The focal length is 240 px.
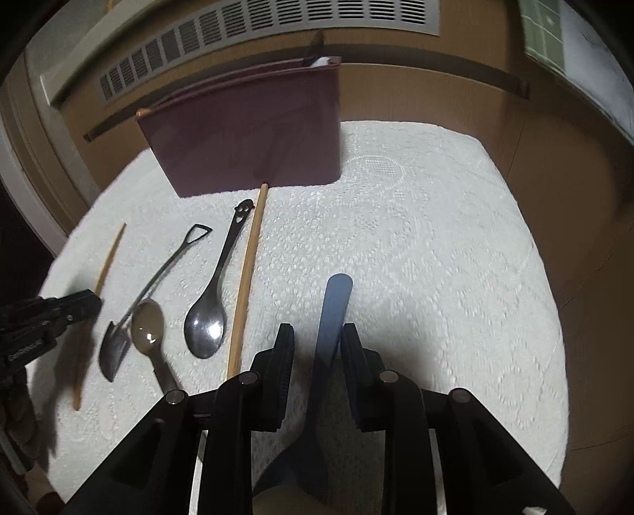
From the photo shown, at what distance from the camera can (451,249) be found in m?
0.149

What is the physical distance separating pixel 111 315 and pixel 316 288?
0.568 ft

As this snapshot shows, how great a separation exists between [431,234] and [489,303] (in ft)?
0.208

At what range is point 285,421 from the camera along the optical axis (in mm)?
102

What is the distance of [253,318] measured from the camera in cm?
13.7

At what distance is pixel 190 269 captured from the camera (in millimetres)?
165

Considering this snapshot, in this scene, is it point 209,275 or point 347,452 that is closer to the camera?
point 347,452

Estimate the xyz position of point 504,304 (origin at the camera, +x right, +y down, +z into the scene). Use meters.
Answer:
(0.120, 0.023, 0.120)

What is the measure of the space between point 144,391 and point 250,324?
0.088 meters

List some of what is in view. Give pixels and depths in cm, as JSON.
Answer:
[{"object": "blue-handled utensil", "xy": [335, 309], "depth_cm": 13.3}, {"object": "face cutout", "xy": [243, 207], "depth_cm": 19.7}, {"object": "translucent brown spoon", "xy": [147, 326], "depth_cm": 13.6}, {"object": "shovel-shaped spoon", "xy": [115, 349], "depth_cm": 12.7}]

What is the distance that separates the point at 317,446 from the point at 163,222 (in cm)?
22.9

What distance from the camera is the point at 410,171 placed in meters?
0.206

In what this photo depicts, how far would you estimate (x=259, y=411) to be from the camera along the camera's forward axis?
0.220 feet

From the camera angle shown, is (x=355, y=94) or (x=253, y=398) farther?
(x=355, y=94)

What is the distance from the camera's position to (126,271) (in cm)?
17.3

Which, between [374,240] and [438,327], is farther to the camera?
[374,240]

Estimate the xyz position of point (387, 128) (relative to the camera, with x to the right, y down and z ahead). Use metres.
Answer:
(0.093, -0.180, 0.266)

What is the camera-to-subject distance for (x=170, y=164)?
0.191 meters
